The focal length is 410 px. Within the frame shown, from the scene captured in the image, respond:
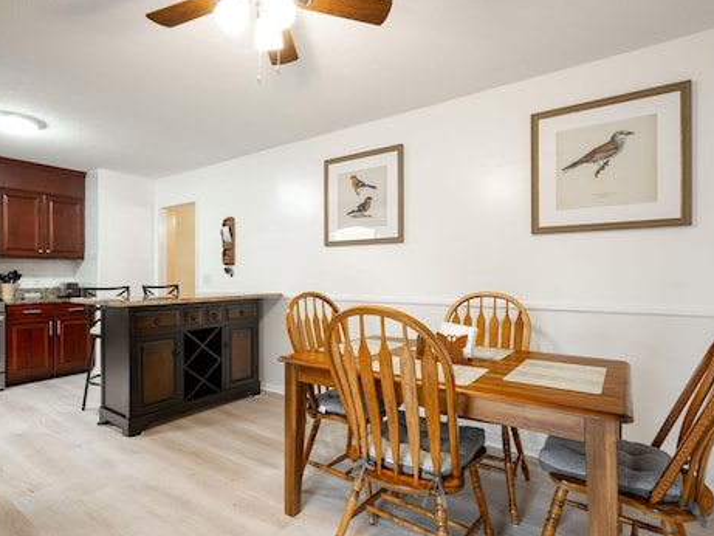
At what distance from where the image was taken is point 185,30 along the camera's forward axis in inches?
79.3

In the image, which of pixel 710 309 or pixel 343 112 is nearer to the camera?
pixel 710 309

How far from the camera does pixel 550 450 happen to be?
4.91 ft

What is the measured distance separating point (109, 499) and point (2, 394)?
2.59 metres

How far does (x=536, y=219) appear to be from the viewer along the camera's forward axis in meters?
2.61

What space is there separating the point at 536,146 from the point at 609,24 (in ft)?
2.25

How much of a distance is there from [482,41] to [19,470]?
11.3 feet

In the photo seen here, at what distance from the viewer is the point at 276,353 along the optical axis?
12.4 feet

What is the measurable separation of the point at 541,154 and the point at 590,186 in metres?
0.35

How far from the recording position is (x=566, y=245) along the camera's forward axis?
8.35 ft

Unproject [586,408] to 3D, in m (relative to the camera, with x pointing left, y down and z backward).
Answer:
(-0.67, 0.41, -1.24)

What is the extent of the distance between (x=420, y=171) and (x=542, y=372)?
1.82m

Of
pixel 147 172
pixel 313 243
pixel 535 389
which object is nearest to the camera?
pixel 535 389

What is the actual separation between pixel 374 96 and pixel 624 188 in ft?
5.36

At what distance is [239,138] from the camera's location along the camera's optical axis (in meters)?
3.65

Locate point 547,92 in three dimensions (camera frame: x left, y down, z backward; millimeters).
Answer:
(-1159, -1081, -2618)

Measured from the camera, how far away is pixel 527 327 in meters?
2.19

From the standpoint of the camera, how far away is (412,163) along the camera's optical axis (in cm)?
311

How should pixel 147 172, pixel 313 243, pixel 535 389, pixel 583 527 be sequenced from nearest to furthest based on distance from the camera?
pixel 535 389 < pixel 583 527 < pixel 313 243 < pixel 147 172

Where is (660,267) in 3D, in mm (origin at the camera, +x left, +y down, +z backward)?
(-1611, -3, -2298)

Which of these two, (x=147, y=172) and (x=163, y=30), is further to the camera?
(x=147, y=172)

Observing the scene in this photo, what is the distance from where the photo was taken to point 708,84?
2215mm
